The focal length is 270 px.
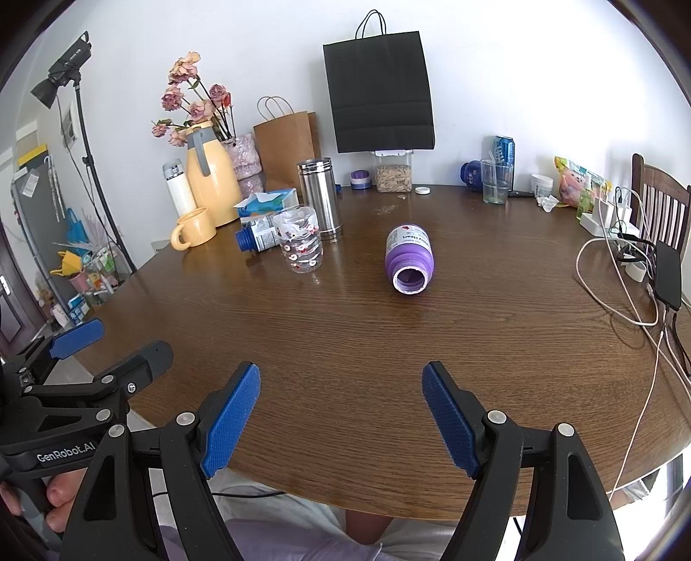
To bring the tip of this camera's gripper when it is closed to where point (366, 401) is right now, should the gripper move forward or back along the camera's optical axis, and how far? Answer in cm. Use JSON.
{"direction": "forward", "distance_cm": 9.7}

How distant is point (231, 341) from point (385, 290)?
21.1cm

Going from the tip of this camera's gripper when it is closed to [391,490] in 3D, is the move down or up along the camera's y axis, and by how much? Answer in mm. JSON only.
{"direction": "down", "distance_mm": 112}

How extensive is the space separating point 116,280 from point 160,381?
2.00m

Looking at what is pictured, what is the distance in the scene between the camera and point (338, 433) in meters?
0.20

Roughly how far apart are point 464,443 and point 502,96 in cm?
83.0

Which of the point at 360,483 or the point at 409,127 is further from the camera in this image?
the point at 409,127

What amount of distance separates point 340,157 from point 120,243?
95.1 cm

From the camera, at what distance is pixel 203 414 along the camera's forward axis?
0.235 feet

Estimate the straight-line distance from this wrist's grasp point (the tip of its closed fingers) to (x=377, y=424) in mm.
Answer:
112

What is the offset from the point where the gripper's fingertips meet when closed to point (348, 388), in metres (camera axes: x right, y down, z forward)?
(0.004, 0.054, 0.111)

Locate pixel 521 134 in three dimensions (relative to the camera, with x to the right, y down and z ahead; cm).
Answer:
(51.5, -45.4, 53.0)

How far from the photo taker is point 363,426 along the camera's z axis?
0.21 m

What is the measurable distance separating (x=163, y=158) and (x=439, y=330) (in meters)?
1.29

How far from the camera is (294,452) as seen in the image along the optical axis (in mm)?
193

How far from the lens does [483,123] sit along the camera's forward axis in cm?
55.7

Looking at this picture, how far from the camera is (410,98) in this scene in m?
0.49

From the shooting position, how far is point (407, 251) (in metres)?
0.31

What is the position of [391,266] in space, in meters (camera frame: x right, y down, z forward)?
(0.059, -0.031, 0.312)

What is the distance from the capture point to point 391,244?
33.6cm

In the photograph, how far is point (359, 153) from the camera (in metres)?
0.73

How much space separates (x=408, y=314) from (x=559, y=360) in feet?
0.63

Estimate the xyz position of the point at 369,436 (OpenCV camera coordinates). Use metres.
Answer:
(0.022, 0.120, 0.199)

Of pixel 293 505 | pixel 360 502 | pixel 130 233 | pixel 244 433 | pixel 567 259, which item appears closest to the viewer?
pixel 360 502

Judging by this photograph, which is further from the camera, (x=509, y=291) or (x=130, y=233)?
(x=130, y=233)

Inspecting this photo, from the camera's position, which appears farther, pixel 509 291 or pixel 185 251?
pixel 185 251

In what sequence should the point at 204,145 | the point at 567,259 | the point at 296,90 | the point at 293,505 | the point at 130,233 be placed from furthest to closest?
the point at 130,233 > the point at 296,90 > the point at 204,145 > the point at 567,259 > the point at 293,505
